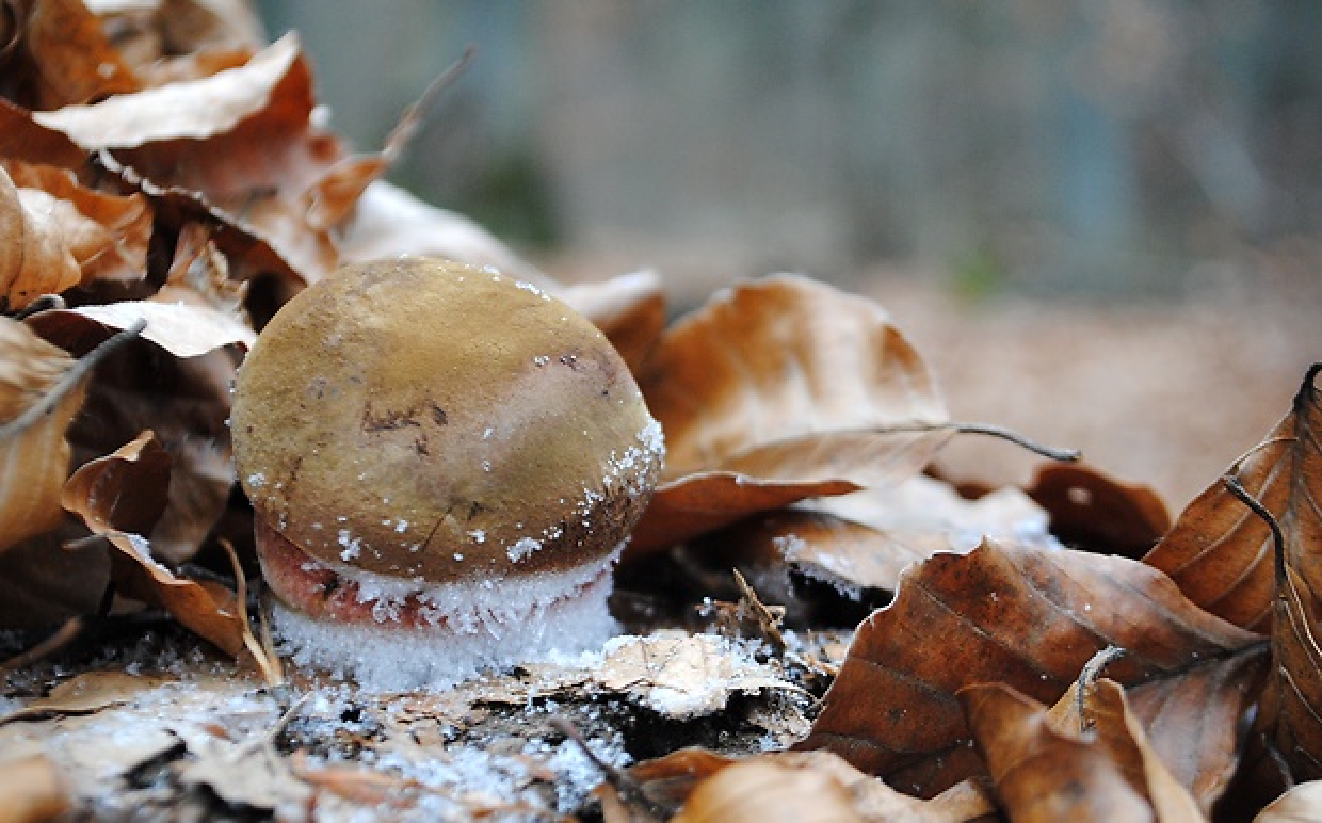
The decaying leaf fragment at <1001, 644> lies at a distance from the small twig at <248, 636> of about 9.1 cm.
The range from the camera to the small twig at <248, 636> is 20.8 cm.
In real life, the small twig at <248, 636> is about 1.9 cm long.
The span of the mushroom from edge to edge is 4.9 cm.
